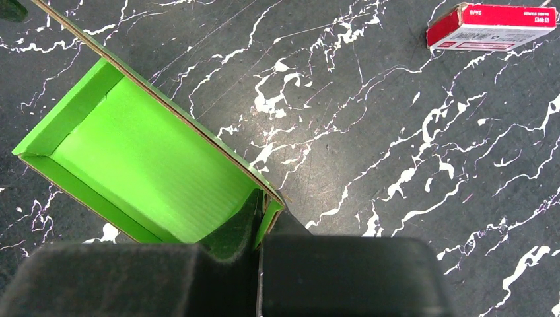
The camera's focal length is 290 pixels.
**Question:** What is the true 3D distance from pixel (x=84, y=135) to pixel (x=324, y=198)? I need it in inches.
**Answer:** 6.8 in

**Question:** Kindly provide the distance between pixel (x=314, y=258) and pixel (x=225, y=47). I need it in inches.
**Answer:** 7.9 in

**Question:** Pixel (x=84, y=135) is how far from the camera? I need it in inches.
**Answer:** 7.4 in

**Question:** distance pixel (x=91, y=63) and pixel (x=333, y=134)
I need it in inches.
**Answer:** 7.0 in

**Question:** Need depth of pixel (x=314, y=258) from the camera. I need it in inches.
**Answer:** 1.3 in

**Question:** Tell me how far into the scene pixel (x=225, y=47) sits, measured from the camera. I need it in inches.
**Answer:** 8.1 in

